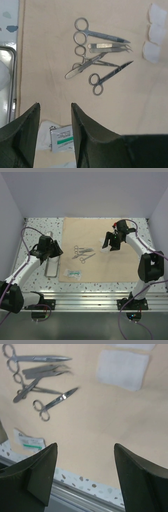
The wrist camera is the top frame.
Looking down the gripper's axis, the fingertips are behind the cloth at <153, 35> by 27 cm.
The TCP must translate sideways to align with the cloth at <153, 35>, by 25 cm to the right.
